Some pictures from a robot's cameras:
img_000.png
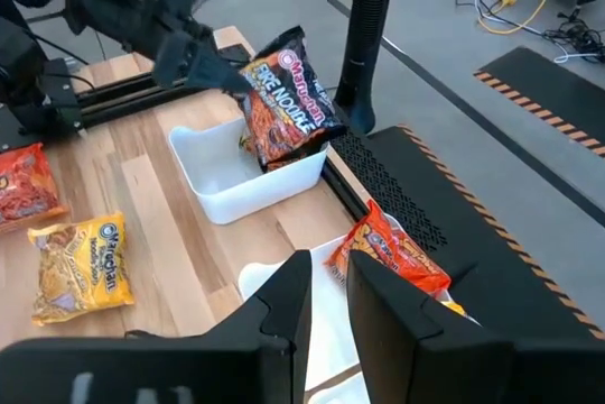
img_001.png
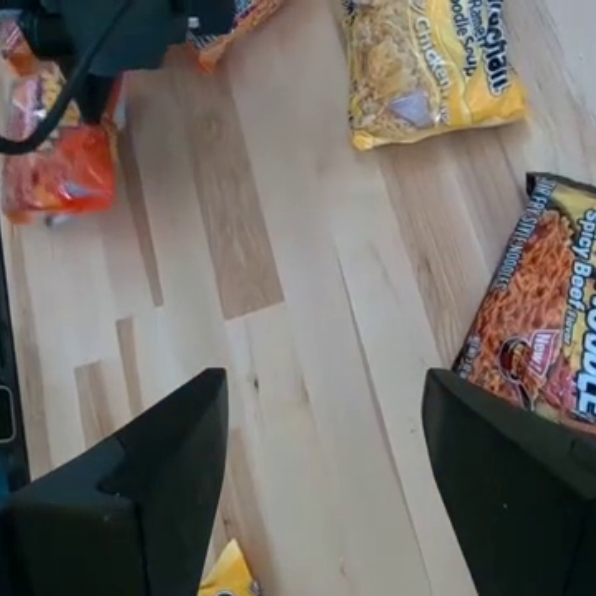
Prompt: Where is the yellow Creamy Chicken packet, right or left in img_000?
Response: Left

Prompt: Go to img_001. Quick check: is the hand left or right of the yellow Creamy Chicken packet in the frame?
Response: Left

